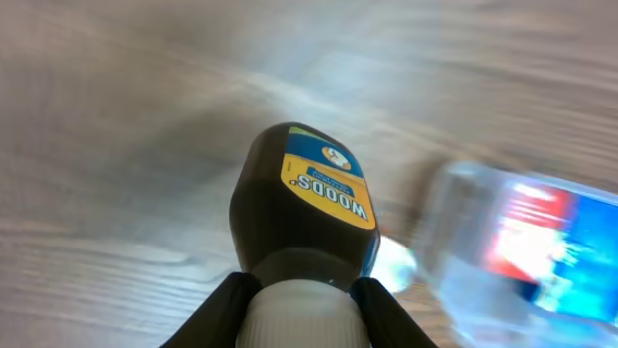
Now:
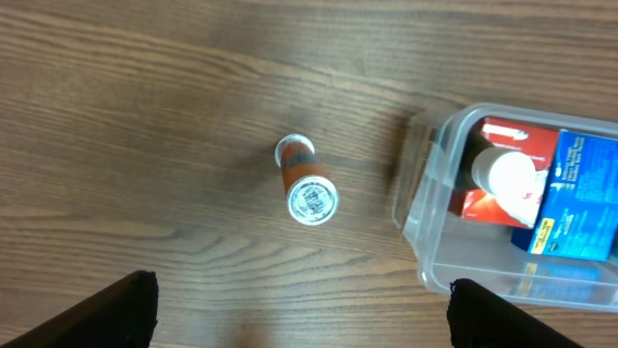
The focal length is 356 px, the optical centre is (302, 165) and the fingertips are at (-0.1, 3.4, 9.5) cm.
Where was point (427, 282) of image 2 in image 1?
[466, 342]
